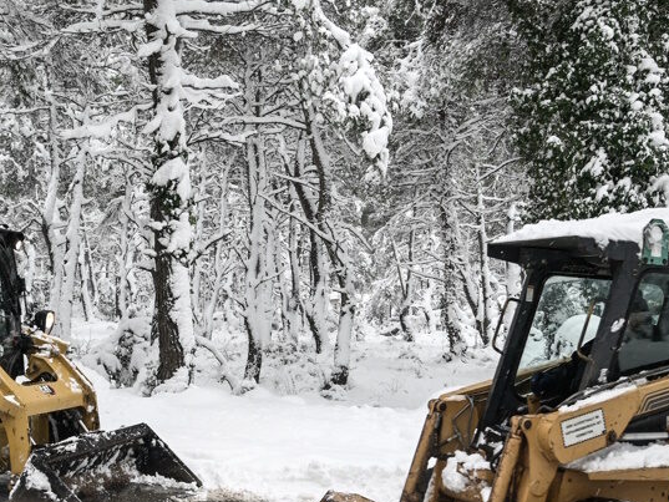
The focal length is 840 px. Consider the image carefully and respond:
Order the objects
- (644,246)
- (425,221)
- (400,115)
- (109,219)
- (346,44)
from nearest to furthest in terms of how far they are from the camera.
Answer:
(644,246)
(346,44)
(400,115)
(109,219)
(425,221)

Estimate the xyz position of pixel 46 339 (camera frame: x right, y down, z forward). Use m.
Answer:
(-2.78, 0.85, 7.94)

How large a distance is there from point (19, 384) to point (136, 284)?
32955 millimetres

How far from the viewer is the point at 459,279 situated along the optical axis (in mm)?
30838

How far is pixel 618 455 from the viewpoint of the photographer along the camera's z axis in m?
4.59

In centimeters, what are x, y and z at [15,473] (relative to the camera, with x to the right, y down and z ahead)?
(-259, 181, 668)

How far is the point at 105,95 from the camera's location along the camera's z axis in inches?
641

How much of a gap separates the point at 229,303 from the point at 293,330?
43.3 feet

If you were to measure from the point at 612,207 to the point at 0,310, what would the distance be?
299 inches

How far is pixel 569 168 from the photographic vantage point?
11.5 metres

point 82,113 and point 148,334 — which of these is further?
point 82,113

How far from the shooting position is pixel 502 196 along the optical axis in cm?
2820

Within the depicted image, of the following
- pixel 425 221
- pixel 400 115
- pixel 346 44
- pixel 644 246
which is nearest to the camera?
pixel 644 246

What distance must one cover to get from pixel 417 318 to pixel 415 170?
1213 inches

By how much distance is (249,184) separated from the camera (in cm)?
2033

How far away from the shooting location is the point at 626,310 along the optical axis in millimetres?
4844

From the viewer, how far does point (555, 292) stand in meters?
5.62

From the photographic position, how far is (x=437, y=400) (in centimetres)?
567

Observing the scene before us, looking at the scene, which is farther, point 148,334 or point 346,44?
point 148,334

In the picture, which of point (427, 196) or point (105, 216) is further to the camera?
point (427, 196)

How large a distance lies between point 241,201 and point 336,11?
16469 mm

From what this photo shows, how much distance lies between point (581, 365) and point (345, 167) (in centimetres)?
1503

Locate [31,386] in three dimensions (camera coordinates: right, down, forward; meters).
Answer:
(-2.61, 1.17, 7.06)
